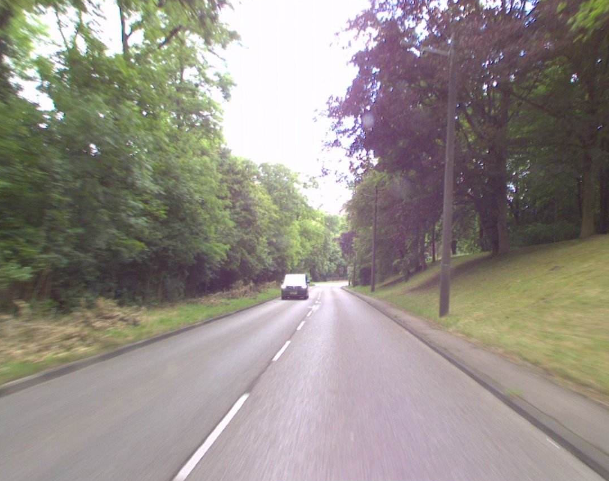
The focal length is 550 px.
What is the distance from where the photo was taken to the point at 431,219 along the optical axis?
1449 inches

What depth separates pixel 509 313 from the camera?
1509cm

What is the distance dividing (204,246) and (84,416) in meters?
19.6

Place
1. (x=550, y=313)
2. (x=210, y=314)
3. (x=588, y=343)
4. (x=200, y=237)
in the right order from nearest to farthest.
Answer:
1. (x=588, y=343)
2. (x=550, y=313)
3. (x=210, y=314)
4. (x=200, y=237)

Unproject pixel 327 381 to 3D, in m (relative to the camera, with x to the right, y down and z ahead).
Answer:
(0.36, 2.07, 7.94)

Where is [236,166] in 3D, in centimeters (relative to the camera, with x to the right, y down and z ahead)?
(-458, -498, 3876)

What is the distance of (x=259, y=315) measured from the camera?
23100 millimetres

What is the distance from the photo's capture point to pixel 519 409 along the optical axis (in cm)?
585

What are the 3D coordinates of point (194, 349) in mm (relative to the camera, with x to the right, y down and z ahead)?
(-2351, 2355, 11916)

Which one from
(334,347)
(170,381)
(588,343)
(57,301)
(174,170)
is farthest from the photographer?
(174,170)

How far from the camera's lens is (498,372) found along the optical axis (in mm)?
7879

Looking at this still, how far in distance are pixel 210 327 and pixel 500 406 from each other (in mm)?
12368

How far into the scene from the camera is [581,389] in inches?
258

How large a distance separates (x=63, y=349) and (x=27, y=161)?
30.5 feet

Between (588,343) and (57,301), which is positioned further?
(57,301)

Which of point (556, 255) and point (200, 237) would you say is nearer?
point (556, 255)

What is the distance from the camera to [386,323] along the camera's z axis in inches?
713

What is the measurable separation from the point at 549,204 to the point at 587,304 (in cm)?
4419

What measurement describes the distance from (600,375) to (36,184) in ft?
52.5

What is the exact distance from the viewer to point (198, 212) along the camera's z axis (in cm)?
2382

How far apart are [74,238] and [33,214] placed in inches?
145

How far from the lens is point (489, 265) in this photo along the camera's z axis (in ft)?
105

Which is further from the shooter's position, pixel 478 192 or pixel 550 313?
pixel 478 192
